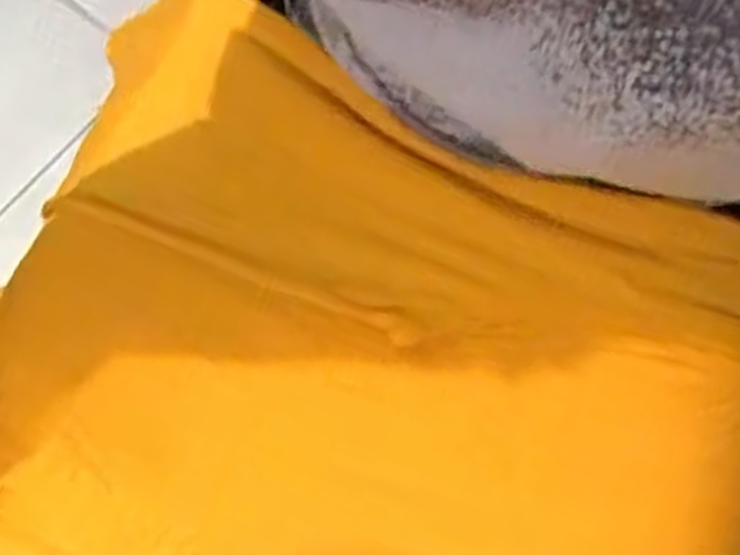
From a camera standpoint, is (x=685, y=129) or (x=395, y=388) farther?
(x=395, y=388)

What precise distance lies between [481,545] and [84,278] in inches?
9.87

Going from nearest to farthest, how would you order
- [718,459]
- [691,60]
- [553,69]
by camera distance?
1. [691,60]
2. [553,69]
3. [718,459]

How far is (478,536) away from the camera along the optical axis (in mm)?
415

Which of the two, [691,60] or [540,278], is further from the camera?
[540,278]

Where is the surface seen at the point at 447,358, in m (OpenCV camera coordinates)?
(0.040, 0.042, 0.431)

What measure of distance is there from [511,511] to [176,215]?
0.23m

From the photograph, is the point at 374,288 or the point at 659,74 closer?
the point at 659,74

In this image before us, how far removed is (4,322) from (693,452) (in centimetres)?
36.7

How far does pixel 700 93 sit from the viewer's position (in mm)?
295

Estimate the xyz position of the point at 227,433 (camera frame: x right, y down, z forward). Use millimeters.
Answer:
(-78, 85, 453)

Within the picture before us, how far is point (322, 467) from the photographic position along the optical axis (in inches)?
17.55

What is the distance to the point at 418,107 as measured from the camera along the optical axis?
1.413 feet

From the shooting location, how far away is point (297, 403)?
1.466 ft

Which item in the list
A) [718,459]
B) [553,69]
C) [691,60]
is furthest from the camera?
[718,459]

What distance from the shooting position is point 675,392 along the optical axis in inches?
16.14

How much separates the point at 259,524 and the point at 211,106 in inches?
8.84

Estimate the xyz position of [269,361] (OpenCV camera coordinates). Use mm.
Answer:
(-54, 45, 449)

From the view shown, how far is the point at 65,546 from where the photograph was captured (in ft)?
1.51

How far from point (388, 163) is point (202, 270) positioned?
0.11 m

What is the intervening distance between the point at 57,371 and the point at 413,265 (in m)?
0.20

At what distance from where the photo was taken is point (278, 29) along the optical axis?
17.96 inches

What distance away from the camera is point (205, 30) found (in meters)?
0.46
